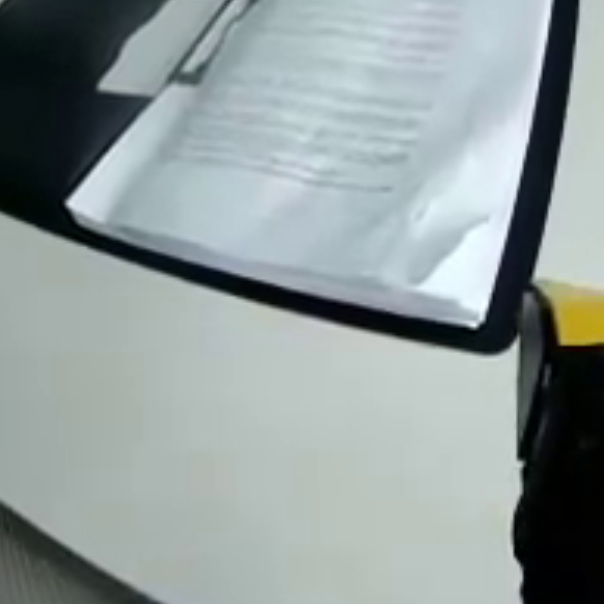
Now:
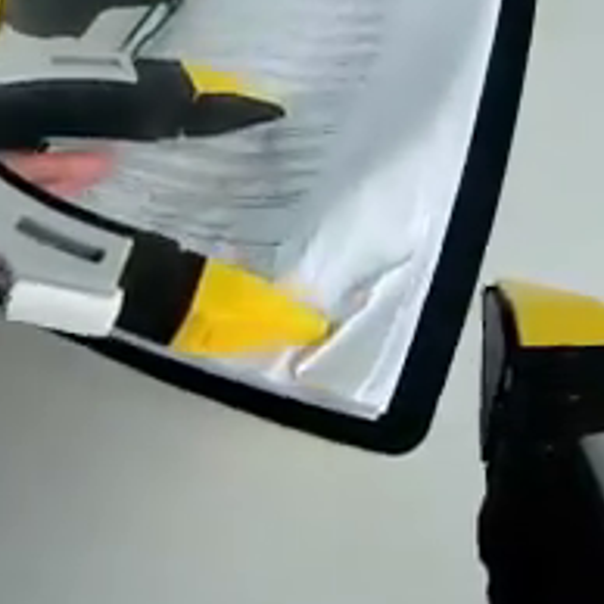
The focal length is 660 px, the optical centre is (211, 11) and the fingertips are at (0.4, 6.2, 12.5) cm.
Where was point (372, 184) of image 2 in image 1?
[460, 153]
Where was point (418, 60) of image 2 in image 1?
[488, 60]
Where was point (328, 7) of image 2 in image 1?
[406, 9]
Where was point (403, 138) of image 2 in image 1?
[481, 119]
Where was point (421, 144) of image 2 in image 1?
[496, 125]
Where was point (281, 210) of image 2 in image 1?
[384, 165]
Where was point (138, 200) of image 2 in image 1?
[246, 154]
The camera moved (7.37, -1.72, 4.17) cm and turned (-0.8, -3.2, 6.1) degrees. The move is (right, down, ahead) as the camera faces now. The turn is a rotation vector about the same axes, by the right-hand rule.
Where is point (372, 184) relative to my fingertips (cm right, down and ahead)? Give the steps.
Same point in image 1: (460, 153)
Lens distortion: too large to triangulate
Estimated depth ~ 22.4 cm
Right of the camera ~ 5.7 cm
Down from the camera ~ 6.2 cm
Offset = (right, down, depth) - fingertips = (5.7, 6.2, 22.4) - (0.4, 6.2, 12.5) = (5.3, 0.0, 9.9) cm
Would closing now pinch that exact spot? no
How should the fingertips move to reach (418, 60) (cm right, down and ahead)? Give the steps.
Same point in image 1: (488, 60)
Lens distortion: too large to triangulate
Estimated depth ~ 26.9 cm
Right of the camera ~ 8.8 cm
Down from the camera ~ 2.1 cm
Offset = (right, down, depth) - fingertips = (8.8, 2.1, 26.9) - (0.4, 6.2, 12.5) = (8.4, -4.1, 14.4) cm
Would closing now pinch that exact spot? no
